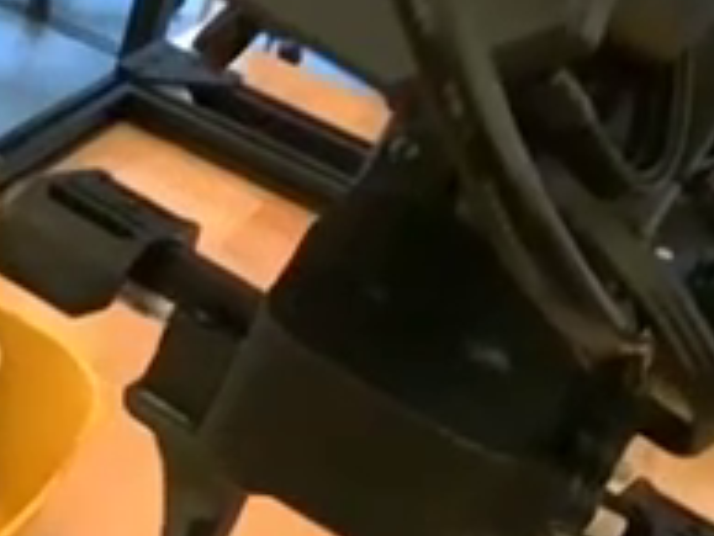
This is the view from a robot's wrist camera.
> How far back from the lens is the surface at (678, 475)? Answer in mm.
595 mm.
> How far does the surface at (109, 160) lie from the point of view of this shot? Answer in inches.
26.0 in.
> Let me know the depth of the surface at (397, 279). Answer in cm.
19.8 cm.
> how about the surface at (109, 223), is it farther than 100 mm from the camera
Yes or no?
Yes.
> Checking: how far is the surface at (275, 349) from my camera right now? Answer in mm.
188 mm.
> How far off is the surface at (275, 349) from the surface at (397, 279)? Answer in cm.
2.4 cm.
